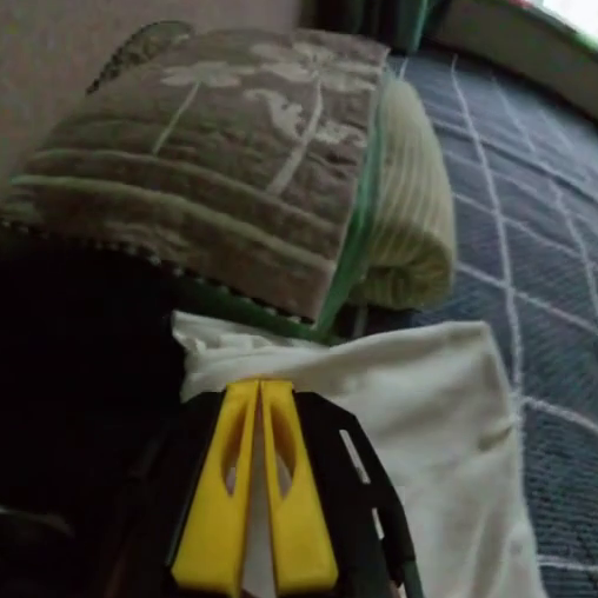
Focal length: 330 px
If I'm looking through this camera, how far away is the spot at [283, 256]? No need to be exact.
Around 25 cm.
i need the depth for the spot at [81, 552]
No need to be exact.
Around 15 cm.
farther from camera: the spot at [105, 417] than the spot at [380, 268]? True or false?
False.
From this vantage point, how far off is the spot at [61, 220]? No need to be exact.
Around 22 cm.
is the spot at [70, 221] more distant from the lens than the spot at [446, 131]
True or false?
False.
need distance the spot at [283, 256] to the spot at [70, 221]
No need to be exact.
Around 17 cm.
